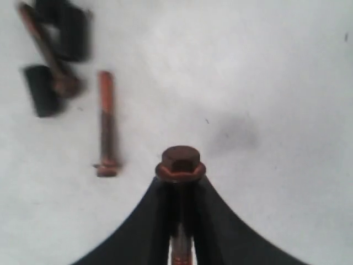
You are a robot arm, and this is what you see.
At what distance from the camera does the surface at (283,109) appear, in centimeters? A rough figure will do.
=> 24 cm from the camera.
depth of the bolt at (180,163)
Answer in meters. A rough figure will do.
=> Somewhere near 0.10 m.
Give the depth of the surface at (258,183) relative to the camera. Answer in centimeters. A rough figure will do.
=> Depth: 23 cm.
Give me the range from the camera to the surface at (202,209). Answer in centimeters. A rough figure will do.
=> Depth: 9 cm.
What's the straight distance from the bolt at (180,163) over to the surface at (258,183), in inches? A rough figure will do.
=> About 6 in, straight-line.
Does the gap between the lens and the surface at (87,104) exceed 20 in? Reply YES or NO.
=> NO
